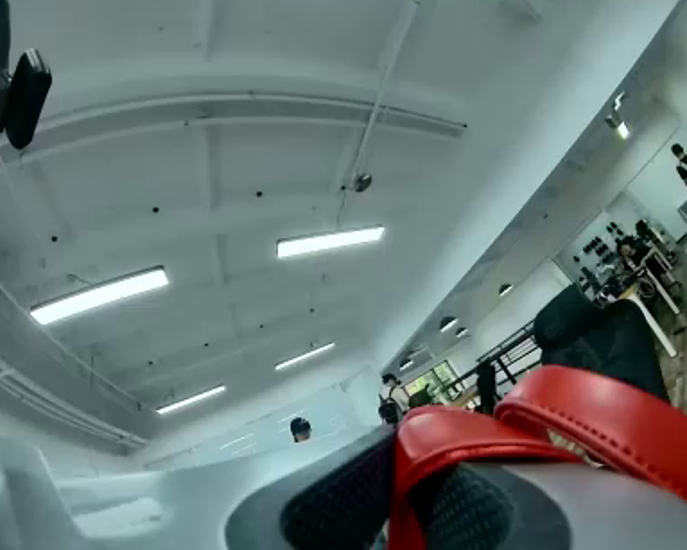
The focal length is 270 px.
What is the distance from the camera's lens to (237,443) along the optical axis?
4941mm

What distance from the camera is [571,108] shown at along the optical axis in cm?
185.1

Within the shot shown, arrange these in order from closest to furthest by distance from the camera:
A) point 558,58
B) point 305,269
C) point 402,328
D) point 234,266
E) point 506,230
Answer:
point 558,58 → point 506,230 → point 234,266 → point 305,269 → point 402,328

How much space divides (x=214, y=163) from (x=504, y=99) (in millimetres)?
3155

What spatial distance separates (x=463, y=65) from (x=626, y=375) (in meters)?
3.224

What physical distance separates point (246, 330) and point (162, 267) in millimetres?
3271

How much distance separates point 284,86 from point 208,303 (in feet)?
10.708

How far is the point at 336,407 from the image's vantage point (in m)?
5.700

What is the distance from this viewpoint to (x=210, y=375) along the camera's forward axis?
220.35 inches

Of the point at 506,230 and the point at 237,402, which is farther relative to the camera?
the point at 237,402

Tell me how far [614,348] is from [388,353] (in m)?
5.561

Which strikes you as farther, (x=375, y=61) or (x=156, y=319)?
(x=156, y=319)

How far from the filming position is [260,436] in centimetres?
510.2

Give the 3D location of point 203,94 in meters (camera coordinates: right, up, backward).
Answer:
(-1.057, 1.295, -1.747)

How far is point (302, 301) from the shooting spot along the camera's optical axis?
17.223ft

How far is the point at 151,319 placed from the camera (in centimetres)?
377.7

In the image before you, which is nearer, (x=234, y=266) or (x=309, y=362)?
(x=234, y=266)

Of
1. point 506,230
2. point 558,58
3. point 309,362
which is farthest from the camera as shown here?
point 309,362

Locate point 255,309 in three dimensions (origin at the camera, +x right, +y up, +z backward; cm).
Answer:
(-154.4, -57.9, -475.5)

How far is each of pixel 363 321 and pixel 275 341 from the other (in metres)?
2.090

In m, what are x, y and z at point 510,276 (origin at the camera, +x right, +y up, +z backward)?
(3.827, -0.005, -5.492)

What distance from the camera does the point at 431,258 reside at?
408.9 centimetres

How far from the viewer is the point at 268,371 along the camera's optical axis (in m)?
6.013
